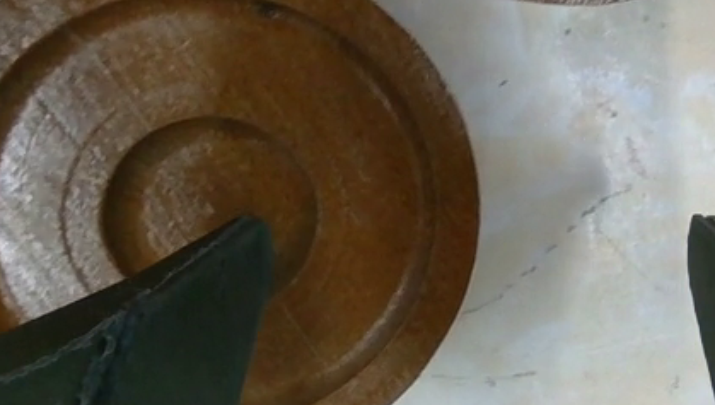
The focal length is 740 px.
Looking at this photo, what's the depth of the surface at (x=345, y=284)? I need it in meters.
0.158 meters
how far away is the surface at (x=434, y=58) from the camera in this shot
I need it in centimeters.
15.5 centimeters
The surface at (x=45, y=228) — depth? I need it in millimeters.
159 millimeters
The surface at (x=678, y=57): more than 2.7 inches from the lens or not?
Yep
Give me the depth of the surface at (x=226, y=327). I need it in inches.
5.3 inches
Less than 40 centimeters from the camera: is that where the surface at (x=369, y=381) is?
Yep
